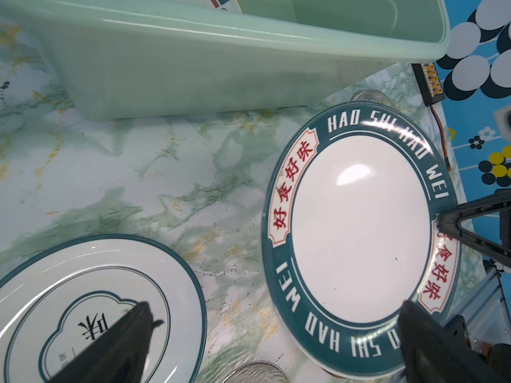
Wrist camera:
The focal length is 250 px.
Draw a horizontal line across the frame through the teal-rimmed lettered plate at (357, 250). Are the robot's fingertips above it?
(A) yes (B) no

B

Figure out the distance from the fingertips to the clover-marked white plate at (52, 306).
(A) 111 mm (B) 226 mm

B

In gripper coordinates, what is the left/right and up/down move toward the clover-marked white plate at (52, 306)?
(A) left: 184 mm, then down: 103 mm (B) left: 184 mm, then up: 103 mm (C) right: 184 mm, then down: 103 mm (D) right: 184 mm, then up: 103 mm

A

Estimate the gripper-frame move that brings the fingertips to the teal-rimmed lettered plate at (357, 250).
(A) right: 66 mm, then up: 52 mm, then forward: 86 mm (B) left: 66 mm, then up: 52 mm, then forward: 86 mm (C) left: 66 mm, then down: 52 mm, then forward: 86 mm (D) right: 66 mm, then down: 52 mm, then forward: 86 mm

D

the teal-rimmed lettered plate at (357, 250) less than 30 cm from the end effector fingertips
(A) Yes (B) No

A

